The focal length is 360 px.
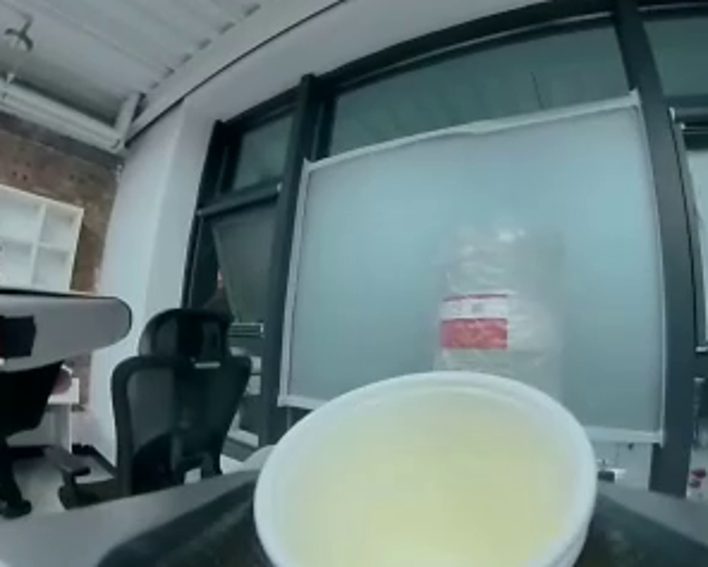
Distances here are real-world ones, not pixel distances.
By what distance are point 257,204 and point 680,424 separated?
7.260ft

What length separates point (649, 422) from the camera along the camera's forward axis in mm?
856

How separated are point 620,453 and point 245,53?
2.65m

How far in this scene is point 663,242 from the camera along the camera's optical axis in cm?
85.5

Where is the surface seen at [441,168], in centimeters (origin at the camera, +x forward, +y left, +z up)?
(145.5, -35.8, 49.0)

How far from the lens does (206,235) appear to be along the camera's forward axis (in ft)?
7.86

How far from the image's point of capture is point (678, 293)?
2.641 feet

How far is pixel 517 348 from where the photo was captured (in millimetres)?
574

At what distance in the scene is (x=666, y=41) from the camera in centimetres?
99.6

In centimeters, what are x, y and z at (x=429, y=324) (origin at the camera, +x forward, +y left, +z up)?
(137.3, -29.1, -15.8)

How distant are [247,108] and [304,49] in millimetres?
740

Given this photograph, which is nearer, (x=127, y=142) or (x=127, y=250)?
(x=127, y=250)

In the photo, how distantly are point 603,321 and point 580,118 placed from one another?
0.78m

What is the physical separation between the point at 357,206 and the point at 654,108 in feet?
4.18

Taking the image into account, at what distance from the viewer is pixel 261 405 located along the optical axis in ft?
5.51

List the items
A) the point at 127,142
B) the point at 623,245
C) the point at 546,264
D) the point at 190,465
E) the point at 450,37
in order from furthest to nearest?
the point at 127,142
the point at 450,37
the point at 190,465
the point at 623,245
the point at 546,264

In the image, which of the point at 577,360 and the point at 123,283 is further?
the point at 123,283

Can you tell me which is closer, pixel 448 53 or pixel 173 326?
pixel 173 326

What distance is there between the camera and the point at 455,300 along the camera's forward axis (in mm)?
659

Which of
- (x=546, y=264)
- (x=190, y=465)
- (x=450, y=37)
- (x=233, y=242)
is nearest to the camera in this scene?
(x=546, y=264)

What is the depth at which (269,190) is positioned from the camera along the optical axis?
1965mm

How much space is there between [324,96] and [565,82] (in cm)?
134.0

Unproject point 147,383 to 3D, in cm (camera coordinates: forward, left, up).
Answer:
(95.7, 59.0, -27.4)
